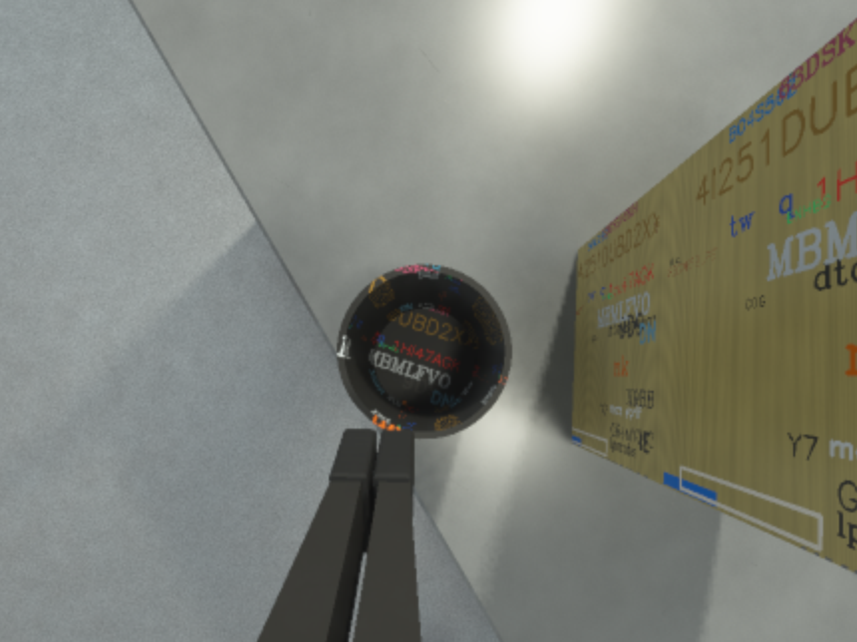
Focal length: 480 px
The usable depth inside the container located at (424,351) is 6.4cm.
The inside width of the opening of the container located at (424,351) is 5.0cm.
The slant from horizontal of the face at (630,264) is 90°.
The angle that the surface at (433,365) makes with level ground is 0°.
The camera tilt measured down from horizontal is 83°.
